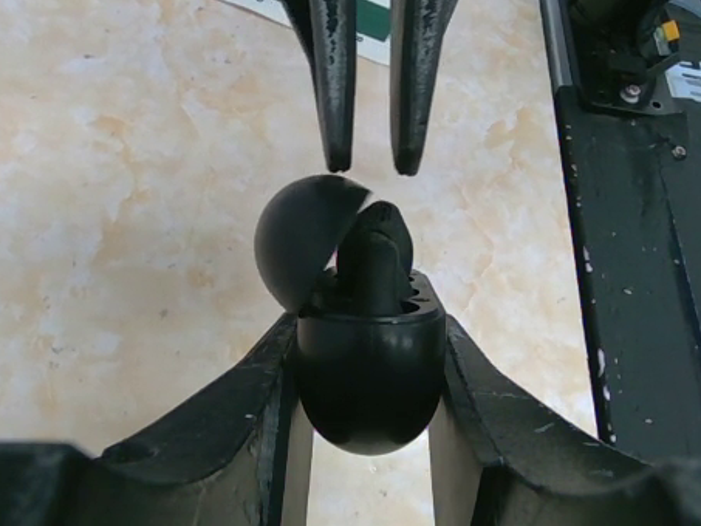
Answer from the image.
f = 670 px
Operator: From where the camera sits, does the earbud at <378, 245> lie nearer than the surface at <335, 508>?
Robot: Yes.
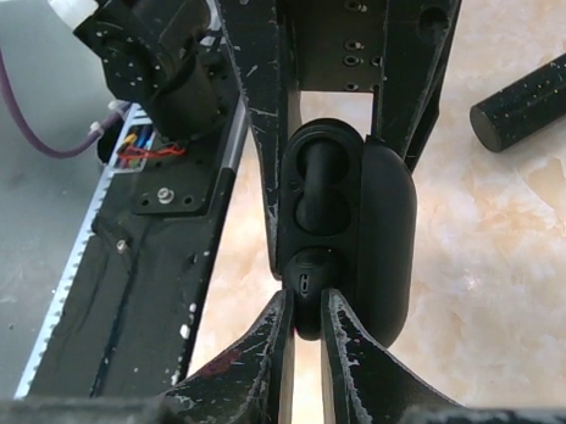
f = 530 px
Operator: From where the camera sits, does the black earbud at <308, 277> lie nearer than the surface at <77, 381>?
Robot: Yes.
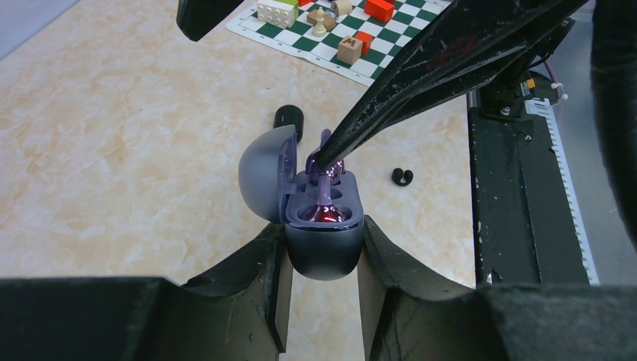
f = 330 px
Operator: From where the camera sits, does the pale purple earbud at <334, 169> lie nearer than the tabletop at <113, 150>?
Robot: Yes.
